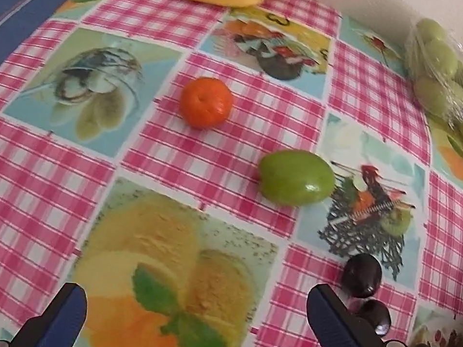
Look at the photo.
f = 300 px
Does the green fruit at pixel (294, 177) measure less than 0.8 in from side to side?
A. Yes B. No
B. No
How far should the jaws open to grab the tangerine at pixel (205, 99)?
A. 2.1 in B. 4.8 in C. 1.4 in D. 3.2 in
C. 1.4 in
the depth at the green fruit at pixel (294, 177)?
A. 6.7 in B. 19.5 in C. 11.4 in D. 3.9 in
A. 6.7 in
